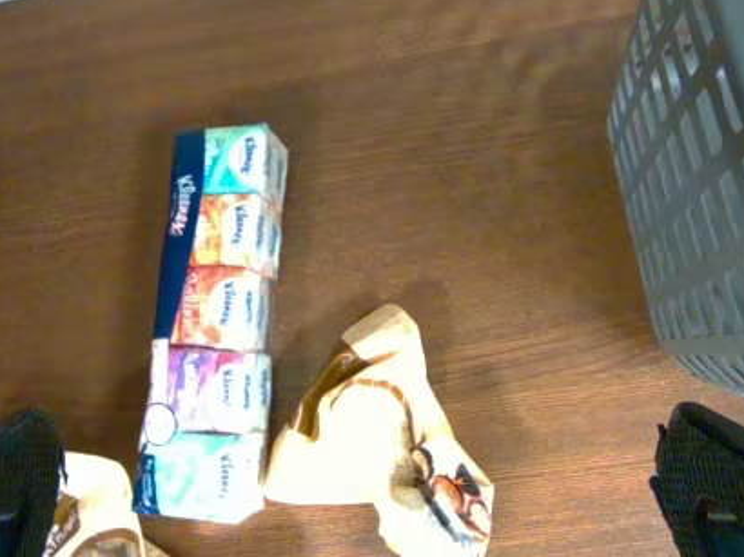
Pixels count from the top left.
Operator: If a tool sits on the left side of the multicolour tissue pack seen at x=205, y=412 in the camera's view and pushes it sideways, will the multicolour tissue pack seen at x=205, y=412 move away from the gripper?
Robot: no
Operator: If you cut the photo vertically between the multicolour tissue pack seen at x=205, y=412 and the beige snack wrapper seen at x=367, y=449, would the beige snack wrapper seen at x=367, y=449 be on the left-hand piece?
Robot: no
